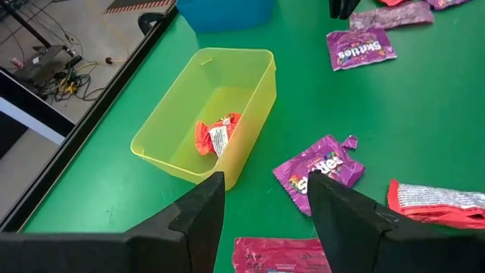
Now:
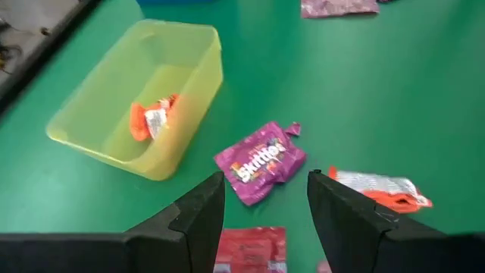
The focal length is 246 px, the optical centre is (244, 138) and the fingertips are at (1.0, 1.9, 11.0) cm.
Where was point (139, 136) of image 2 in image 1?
[203, 151]
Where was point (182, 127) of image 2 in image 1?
[242, 142]
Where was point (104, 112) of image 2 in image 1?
[172, 130]
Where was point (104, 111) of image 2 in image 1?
[172, 129]
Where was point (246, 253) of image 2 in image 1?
[309, 262]
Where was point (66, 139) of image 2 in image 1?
[145, 154]
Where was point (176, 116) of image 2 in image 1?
[237, 132]
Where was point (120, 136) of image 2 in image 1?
[187, 151]
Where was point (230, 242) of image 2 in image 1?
[292, 251]
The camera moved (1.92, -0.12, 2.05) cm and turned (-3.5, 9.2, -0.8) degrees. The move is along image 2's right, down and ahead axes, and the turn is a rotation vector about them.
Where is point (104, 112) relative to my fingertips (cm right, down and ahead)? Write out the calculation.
In image 1: (172, 130)
Lens distortion: small, but the shift is too small to rely on once the turn is undone
Depth by eye ≈ 29.9 cm
Right of the camera ≈ -17.2 cm
Down from the camera ≈ -3.2 cm
From the fingertips = (right, down, depth) - fingertips = (-17.2, -3.2, 29.9) - (1.0, 1.9, 11.0) = (-18.2, -5.1, 18.9) cm
Between the fingers? no
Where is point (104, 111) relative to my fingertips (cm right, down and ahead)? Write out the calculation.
In image 1: (172, 129)
Lens distortion: small, but the shift is too small to rely on once the turn is undone
Depth by eye ≈ 29.9 cm
Right of the camera ≈ -17.2 cm
Down from the camera ≈ -3.3 cm
From the fingertips = (right, down, depth) - fingertips = (-17.2, -3.3, 29.9) - (1.0, 1.9, 11.0) = (-18.2, -5.2, 18.9) cm
Between the fingers? no
